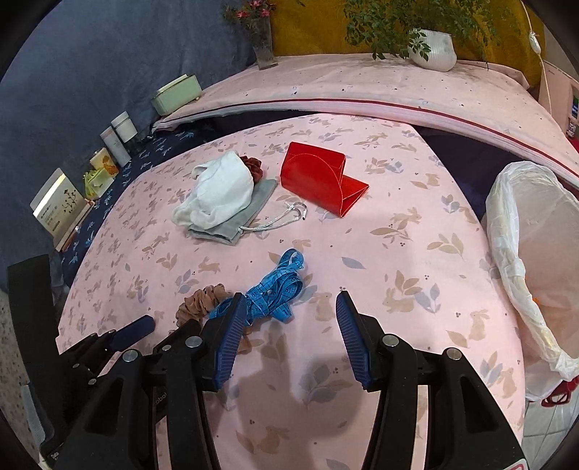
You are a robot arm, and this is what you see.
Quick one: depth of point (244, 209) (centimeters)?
Point (244, 209) sits about 24.1 centimeters away.
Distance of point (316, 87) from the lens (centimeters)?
Its depth is about 35.6 centimeters.
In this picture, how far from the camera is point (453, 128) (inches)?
9.6 inches, roughly.
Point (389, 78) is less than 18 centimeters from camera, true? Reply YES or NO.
NO.
